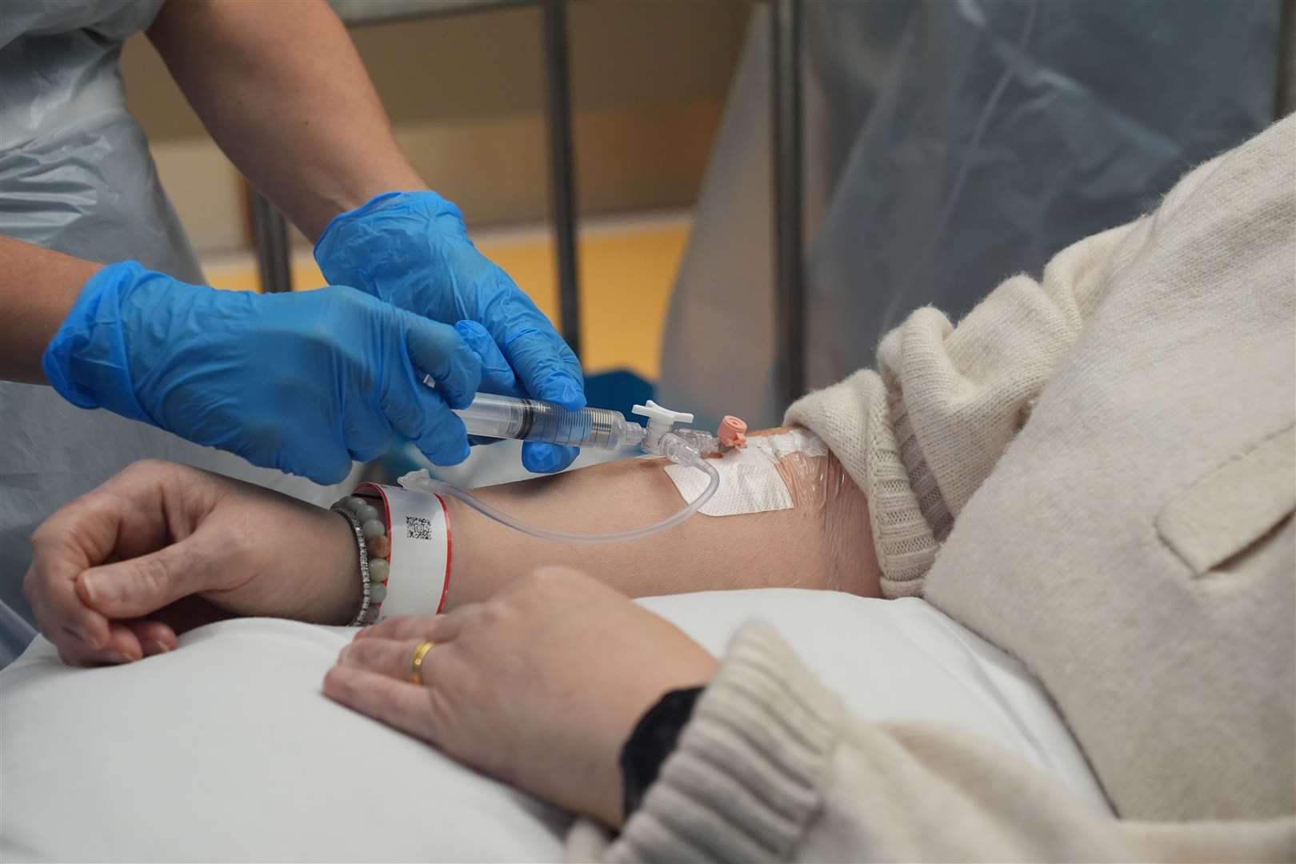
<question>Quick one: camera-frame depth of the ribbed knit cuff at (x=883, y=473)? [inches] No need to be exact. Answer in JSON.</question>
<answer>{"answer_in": 28}</answer>
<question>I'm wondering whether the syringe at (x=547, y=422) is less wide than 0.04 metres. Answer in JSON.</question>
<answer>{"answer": true}</answer>
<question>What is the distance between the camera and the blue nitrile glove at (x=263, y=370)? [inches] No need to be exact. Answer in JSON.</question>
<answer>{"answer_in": 26}</answer>
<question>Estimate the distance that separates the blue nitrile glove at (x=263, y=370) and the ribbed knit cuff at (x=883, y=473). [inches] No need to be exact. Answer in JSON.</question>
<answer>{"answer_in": 10}</answer>
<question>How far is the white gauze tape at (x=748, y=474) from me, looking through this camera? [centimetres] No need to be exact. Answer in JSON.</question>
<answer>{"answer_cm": 75}</answer>
